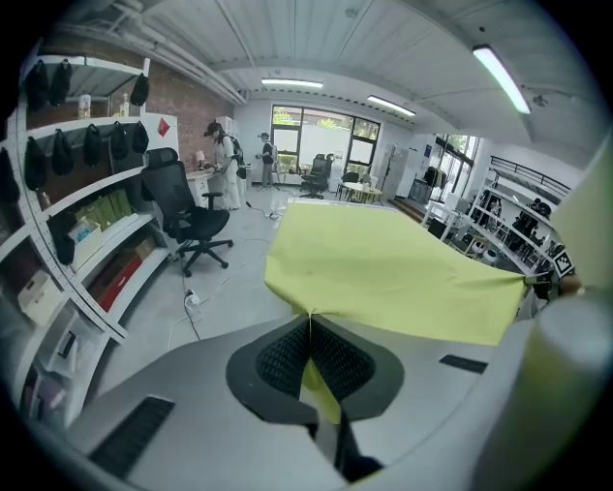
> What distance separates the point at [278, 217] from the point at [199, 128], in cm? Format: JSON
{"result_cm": 239}
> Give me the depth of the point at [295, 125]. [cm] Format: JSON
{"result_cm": 366}
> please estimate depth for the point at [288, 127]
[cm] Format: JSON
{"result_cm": 368}
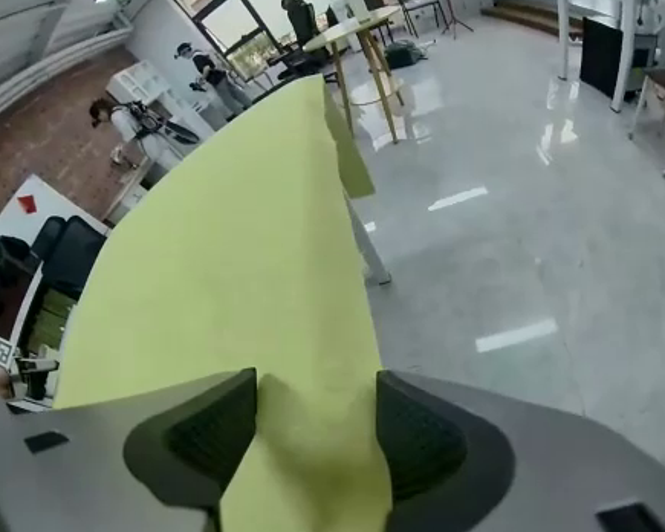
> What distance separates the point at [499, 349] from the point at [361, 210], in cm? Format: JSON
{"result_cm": 88}
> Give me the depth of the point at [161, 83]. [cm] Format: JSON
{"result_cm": 247}
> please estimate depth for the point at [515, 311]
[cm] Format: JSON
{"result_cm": 67}
